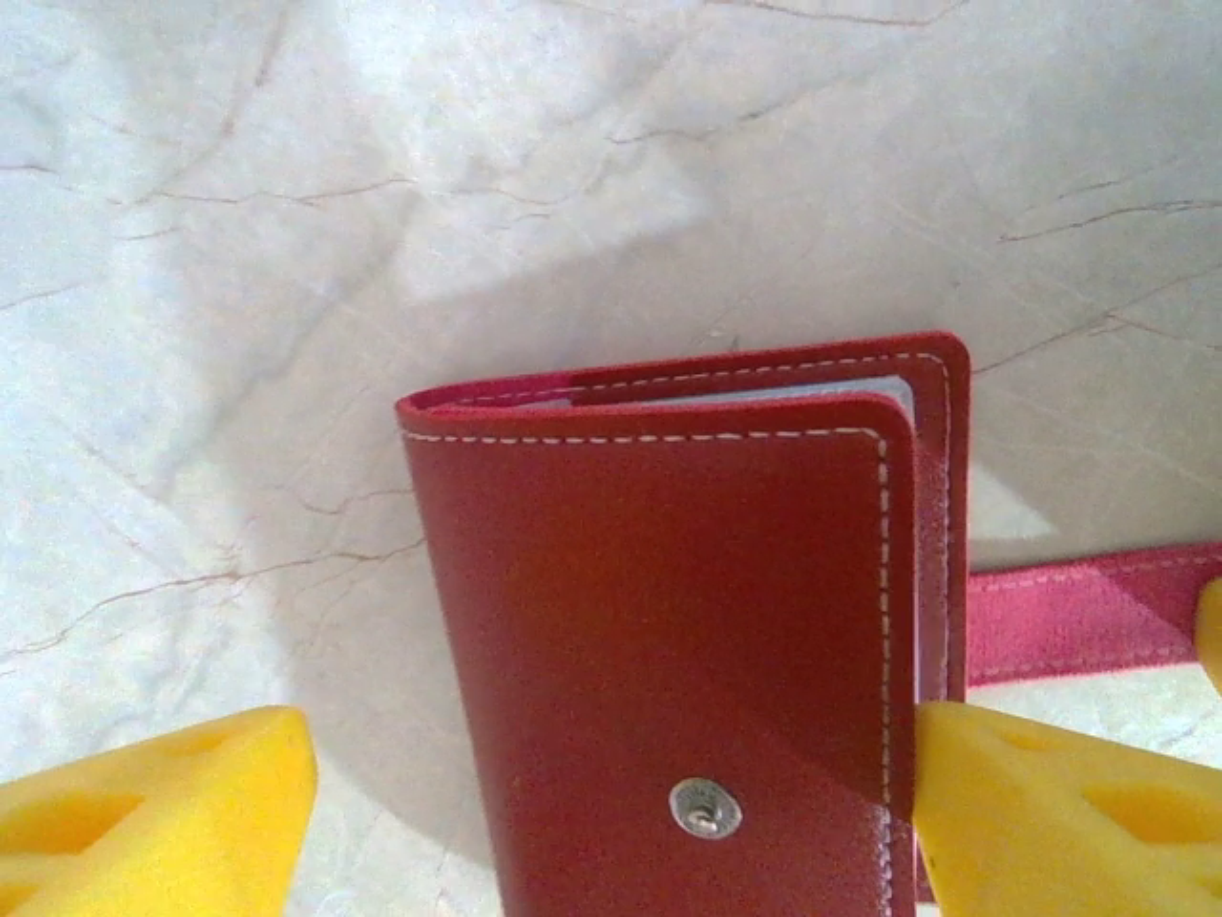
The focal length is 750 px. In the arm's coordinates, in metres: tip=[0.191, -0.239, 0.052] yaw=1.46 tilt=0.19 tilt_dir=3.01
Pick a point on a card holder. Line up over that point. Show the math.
Card holder: pixel (667, 612)
Where the gripper would land: (606, 730)
Gap right in the image ≈ 0.007 m
Gap up in the image ≈ 0.019 m
Image right, in the arm's axes = (cos(yaw), sin(yaw)) = (cos(1.46), sin(1.46)) = (0.111, 0.994)
Image up, in the arm's axes = (-sin(yaw), cos(yaw)) = (-0.994, 0.111)
Move = gap right * image right + gap up * image up = 0.007 * (0.111, 0.994) + 0.019 * (-0.994, 0.111) = (-0.018, 0.009) m
Goal = tip + move = (0.191, -0.239) + (-0.018, 0.009) = (0.173, -0.230) m
Distance to move = sqrt((-0.018)^2 + 0.009^2) = 0.02012 m
Lined up already (within 0.02 m)? 0.02012 >= 0.02, so no
